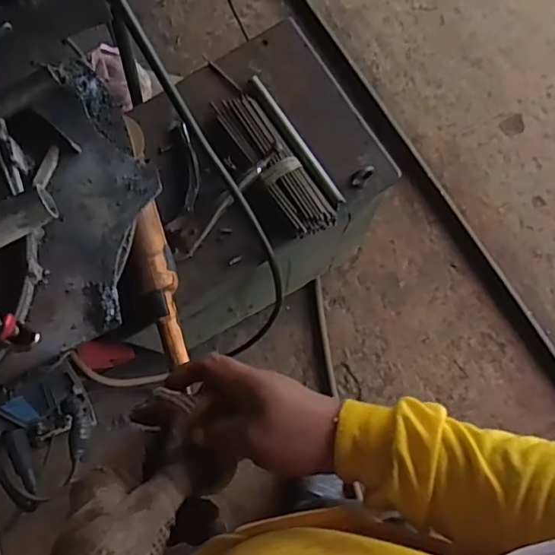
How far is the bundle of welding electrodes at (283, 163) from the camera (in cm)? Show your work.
Edges: (227, 98), (321, 231)
Real size ≈ 23.6 cm
Size in pixels = sqrt((321 - 227)^2 + (231 - 98)^2) = 163 px
Focal length ≈ 560 px
Depth = focal length * real size / size in pixels = 560 * 23.6 / 163 = 81.1 cm
